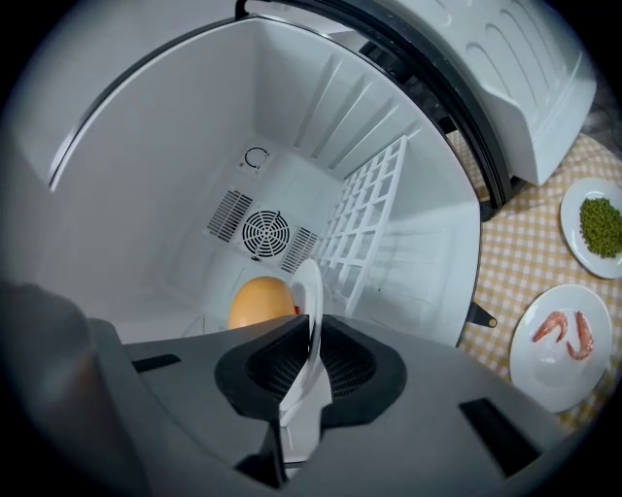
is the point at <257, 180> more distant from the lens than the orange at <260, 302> Yes.
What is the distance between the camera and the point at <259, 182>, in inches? 9.9 inches.
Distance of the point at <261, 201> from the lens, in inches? 10.0 inches.
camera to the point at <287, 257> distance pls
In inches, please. 10.5 inches.
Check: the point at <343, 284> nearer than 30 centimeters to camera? Yes.
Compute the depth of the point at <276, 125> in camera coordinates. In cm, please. 21.6 centimeters.
